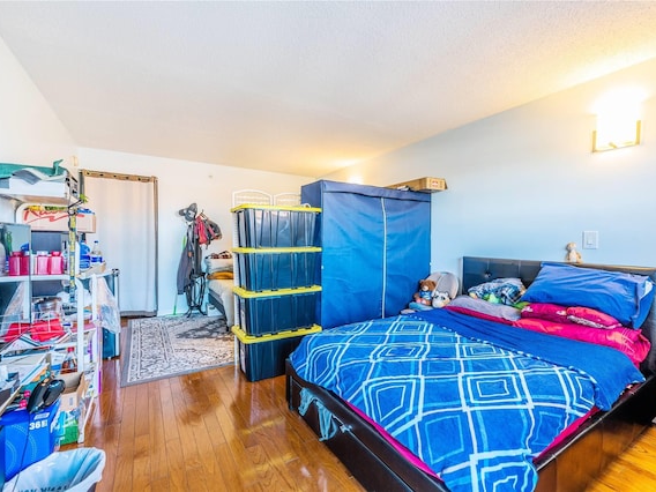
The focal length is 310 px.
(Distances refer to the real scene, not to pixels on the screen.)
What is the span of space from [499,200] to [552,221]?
0.51 m

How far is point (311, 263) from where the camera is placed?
2.94 m

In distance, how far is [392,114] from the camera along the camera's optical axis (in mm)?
2963

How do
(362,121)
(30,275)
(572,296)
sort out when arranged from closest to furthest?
1. (30,275)
2. (572,296)
3. (362,121)

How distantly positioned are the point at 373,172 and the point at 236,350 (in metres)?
3.04

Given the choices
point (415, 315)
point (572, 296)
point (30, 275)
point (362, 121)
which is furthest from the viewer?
point (362, 121)

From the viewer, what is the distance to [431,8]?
1602mm

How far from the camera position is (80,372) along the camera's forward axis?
1952 millimetres

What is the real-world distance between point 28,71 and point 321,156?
3056 millimetres

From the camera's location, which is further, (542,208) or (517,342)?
(542,208)

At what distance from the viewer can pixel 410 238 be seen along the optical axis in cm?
348

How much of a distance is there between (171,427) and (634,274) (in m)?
3.28

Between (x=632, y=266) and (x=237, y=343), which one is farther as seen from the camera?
(x=237, y=343)

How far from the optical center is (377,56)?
202cm

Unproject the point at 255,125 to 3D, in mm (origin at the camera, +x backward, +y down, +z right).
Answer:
(-3307, -1295, -769)

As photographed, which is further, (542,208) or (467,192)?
(467,192)

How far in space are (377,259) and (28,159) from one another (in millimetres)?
3010

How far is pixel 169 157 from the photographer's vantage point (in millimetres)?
4767

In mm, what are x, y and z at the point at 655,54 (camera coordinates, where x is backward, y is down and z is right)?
(-1977, -1273, 2186)

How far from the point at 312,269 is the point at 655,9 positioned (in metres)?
2.78

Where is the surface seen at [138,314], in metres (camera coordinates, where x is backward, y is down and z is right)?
(-4.77, 1.06, -2.90)

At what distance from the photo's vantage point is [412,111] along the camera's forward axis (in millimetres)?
2876

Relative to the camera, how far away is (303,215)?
2.90 meters
